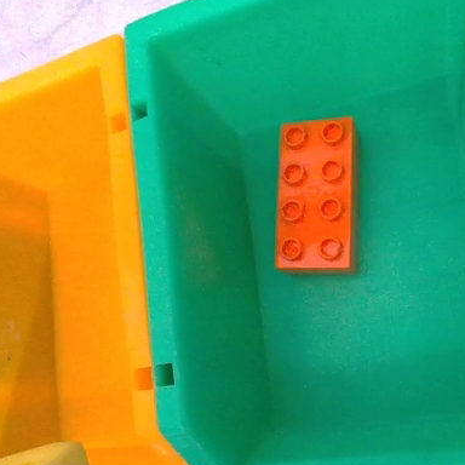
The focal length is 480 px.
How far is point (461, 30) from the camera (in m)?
0.15
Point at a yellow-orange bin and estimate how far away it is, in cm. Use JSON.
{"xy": [23, 351], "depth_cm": 23.6}
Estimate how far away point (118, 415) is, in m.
0.24
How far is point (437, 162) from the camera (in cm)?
20.2
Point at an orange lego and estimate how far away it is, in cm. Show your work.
Position in the image: (316, 193)
Edge pixels: (314, 269), (319, 120)
Size in pixels = √((319 − 314)² + (269 − 120)²) = 149 px
Actual size ≈ 6.3 cm
Depth = focal length × actual size / size in pixels = 480 × 6.3 / 149 = 20.3 cm
